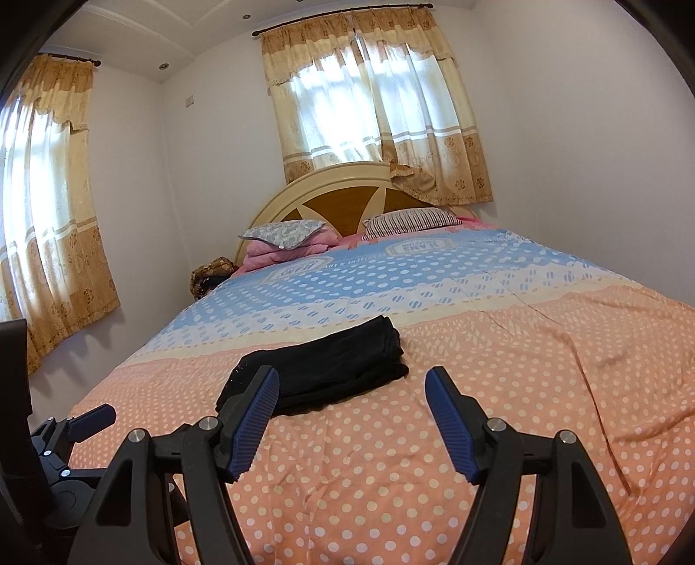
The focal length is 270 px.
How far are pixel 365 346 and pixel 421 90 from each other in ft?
6.837

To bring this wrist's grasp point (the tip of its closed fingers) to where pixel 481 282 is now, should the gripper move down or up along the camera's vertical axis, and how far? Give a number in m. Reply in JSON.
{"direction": "up", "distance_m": 0.081}

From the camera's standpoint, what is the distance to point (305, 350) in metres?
0.453

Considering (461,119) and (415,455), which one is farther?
(461,119)

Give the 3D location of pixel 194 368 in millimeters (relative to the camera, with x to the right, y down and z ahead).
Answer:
(-366, 163, 535)

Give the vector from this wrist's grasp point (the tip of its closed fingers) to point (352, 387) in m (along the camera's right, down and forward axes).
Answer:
(0.002, 0.083, 0.219)

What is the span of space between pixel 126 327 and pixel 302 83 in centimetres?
221.3

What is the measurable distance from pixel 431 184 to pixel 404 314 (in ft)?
5.123

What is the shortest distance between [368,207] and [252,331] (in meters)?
1.489

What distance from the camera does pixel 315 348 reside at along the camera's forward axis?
455 millimetres

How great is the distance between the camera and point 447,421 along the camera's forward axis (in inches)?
3.32

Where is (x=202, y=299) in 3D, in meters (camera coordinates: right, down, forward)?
(-0.740, 0.000, 1.194)

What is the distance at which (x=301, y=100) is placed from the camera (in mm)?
1643

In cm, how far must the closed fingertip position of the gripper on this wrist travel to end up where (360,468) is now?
18.2

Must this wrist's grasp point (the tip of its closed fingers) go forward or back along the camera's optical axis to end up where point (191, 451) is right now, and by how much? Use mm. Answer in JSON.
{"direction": "back", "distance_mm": 70}

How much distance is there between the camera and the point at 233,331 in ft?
2.273

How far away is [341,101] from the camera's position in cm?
163.8

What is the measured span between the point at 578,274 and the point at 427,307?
0.454 m

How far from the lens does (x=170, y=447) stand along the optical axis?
0.062 metres

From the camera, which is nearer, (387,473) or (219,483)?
(219,483)

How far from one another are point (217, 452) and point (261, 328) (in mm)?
634

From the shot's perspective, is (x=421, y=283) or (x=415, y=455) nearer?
(x=415, y=455)

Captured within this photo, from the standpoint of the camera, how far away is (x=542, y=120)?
1292 mm

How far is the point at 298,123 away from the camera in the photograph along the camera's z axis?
5.624 feet

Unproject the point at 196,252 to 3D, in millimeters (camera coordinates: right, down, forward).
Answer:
(-1375, -420, 2088)

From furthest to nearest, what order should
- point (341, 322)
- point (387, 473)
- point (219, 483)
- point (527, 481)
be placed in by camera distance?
point (341, 322)
point (387, 473)
point (527, 481)
point (219, 483)

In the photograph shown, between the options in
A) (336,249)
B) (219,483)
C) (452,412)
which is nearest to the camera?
(219,483)
